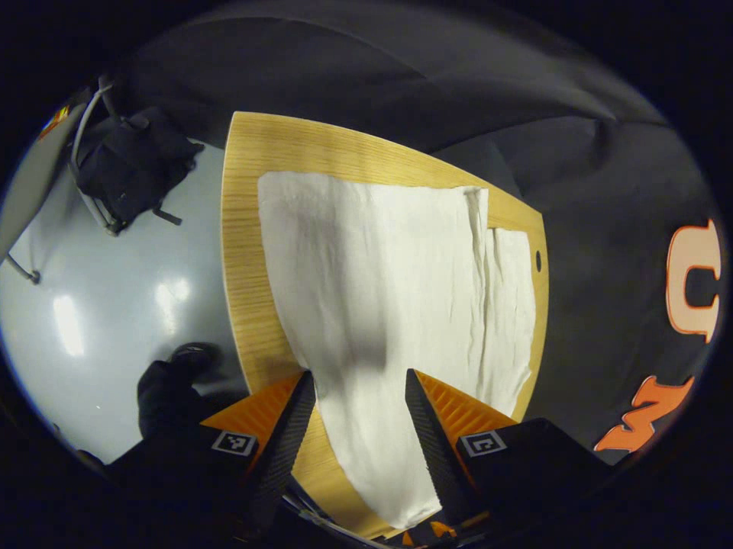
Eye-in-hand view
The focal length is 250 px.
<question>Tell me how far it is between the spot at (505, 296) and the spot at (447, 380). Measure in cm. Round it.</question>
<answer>About 18 centimetres</answer>
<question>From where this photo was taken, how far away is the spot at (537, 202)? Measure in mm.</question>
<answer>About 565 millimetres</answer>
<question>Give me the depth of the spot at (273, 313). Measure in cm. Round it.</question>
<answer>About 15 centimetres</answer>
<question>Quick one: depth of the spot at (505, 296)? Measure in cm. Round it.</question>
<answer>About 34 centimetres</answer>
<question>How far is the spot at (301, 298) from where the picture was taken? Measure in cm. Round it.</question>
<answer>About 15 centimetres</answer>
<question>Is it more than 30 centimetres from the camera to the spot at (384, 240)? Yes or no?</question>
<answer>No</answer>
